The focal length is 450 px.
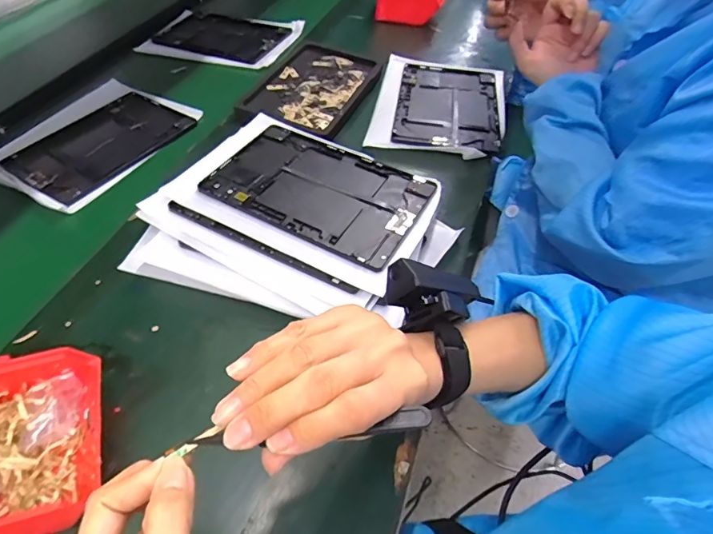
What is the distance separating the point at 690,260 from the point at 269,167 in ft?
1.453

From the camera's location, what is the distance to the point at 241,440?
0.642 ft

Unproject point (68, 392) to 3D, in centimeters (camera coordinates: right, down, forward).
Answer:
(-24.0, 10.4, 34.8)

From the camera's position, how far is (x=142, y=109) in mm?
667

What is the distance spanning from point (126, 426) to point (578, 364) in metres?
0.362

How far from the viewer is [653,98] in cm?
48.2

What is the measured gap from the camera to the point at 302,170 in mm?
534

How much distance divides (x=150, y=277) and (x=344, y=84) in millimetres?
456

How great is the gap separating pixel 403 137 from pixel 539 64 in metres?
0.191

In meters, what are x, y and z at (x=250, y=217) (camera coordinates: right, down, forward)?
(-0.117, -0.054, 0.474)

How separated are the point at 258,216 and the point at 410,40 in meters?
0.630

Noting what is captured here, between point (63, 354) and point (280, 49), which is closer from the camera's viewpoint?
point (63, 354)

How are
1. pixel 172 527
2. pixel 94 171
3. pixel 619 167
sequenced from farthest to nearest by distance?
pixel 94 171, pixel 619 167, pixel 172 527

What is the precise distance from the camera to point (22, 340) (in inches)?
15.61

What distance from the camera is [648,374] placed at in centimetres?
28.0

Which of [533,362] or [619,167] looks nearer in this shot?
[533,362]

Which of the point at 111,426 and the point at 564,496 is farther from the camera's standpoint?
the point at 111,426

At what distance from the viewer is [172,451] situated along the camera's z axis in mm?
205

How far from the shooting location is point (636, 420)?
279 millimetres

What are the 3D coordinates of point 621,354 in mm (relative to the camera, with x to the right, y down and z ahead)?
(169, 56, 307)

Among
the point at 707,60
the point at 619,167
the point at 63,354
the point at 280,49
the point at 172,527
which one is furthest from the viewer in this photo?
the point at 280,49

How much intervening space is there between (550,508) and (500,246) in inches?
17.74

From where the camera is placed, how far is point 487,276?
69.4 cm
